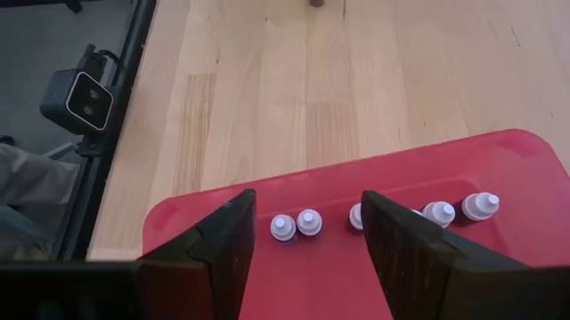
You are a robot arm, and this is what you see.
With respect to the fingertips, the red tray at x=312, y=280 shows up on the right side of the frame.
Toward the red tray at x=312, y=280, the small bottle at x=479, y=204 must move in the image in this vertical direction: down.
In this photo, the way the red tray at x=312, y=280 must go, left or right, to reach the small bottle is right.
